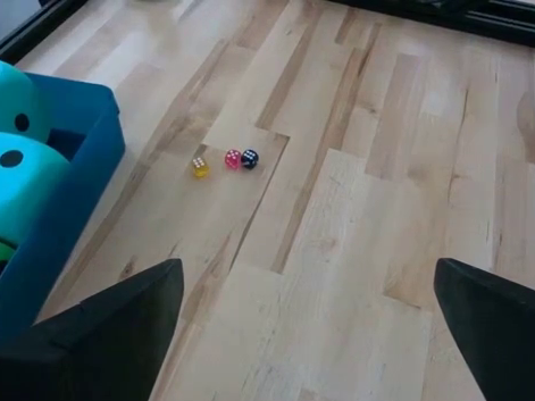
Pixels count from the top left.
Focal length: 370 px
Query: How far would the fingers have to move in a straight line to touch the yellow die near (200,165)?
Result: Something like 28.6 centimetres.
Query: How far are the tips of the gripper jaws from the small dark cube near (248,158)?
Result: Close to 27.7 centimetres.
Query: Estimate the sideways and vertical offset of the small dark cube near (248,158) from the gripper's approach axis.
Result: Move the gripper 4.2 centimetres left and 2.5 centimetres down.
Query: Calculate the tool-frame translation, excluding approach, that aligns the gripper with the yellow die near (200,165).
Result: Aligning the claw with the yellow die near (200,165) in gripper coordinates takes 9.0 centimetres left and 3.2 centimetres down.
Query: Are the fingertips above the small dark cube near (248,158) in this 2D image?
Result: No.
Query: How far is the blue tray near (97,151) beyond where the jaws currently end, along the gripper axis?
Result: Roughly 23.3 centimetres.
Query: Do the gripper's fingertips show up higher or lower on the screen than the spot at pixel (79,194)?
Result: The gripper's fingertips are lower in the photo.
